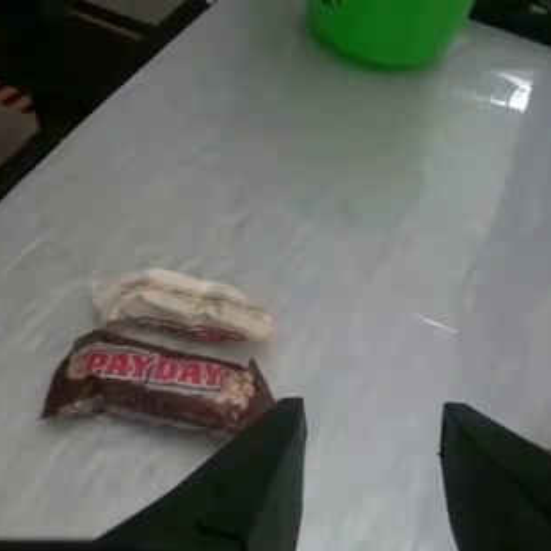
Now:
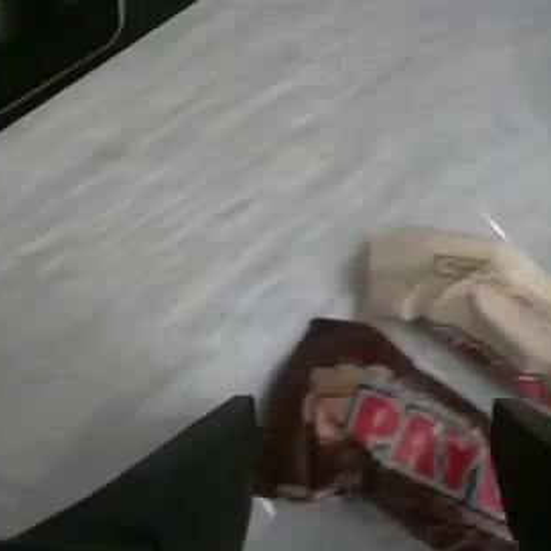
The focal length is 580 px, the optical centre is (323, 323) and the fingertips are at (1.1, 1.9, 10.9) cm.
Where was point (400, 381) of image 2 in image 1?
[110, 343]
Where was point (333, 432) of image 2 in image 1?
[78, 375]
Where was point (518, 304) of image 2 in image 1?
[174, 294]
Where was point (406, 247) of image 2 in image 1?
[107, 287]
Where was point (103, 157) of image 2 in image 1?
out of view
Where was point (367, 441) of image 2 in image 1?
[92, 371]
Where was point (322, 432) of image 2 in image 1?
[72, 377]
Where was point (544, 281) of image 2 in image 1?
[182, 279]
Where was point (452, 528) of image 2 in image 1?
[147, 397]
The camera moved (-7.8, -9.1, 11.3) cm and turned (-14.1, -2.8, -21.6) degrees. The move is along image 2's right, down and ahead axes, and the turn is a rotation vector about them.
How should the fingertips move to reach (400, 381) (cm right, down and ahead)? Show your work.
Match in image 1: (110, 343)
Lens distortion: small
With the camera's turn undone = (110, 343) rotated by (14.1, 2.8, 21.6) degrees = (168, 125)
Shift in y = 125 - 381 = -256 px
Pixels from centre = 125 - 323 = -198 px
Depth = (focal length * move down - pixels from centre * move ahead) / shift = (580 * (-9.1) - (-198) * 11.3) / (-256) = (-5278 - (-2237.4)) / (-256) = -3040.6 / (-256) = 11.9 cm
Right of the camera = (x - centre x) * depth / focal length = (400 - 323) * 11.9 / 580 = 1.6 cm
Down from the camera = (y - centre y) * depth / focal length = (381 - 323) * 11.9 / 580 = 1.2 cm
From the fingertips = (right, down, depth) - fingertips = (1.6, 1.2, 11.9) - (1.1, 1.9, 10.9) = (0.5, -0.7, 1.0) cm
Would the fingertips close on that exact spot? maybe
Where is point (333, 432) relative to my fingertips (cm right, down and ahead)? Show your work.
Match in image 1: (78, 375)
Lens distortion: small
With the camera's turn undone = (78, 375) rotated by (14.1, 2.8, 21.6) degrees = (129, 145)
Shift in y = 145 - 432 = -287 px
Pixels from centre = 145 - 323 = -178 px
Depth = (focal length * move down - pixels from centre * move ahead) / shift = (580 * (-9.1) - (-178) * 11.3) / (-287) = (-5278 - (-2011.4)) / (-287) = -3266.6 / (-287) = 11.4 cm
Right of the camera = (x - centre x) * depth / focal length = (333 - 323) * 11.4 / 580 = 0.2 cm
Down from the camera = (y - centre y) * depth / focal length = (432 - 323) * 11.4 / 580 = 2.1 cm
From the fingertips = (right, down, depth) - fingertips = (0.2, 2.1, 11.4) - (1.1, 1.9, 10.9) = (-0.9, 0.2, 0.5) cm
Would the fingertips close on that exact spot? yes
